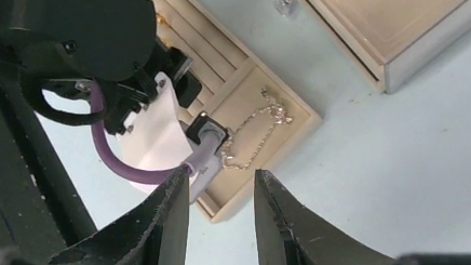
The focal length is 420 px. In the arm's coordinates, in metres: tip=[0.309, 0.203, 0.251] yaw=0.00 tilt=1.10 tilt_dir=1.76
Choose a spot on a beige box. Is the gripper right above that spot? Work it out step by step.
Beige box: at (232, 77)
Spot straight below the gripper: (320, 192)
Gap right in the picture: about -0.071 m
Gap up in the picture: about 0.105 m
Picture right, in the arm's axes = (cos(yaw), sin(yaw)) = (cos(0.00), sin(0.00)) = (1.000, 0.000)
Picture up, in the arm's axes = (-sin(yaw), cos(yaw)) = (0.000, 1.000)
Move = gap right * picture right + gap up * picture up = -0.071 * (1.000, 0.000) + 0.105 * (0.000, 1.000) = (-0.071, 0.105) m
Target = tip + move = (0.309, 0.203) + (-0.071, 0.105) = (0.238, 0.308) m
Length of the move = sqrt((-0.071)^2 + 0.105^2) = 0.127 m
Lined up (within 0.02 m)? 0.127 >= 0.02, so no
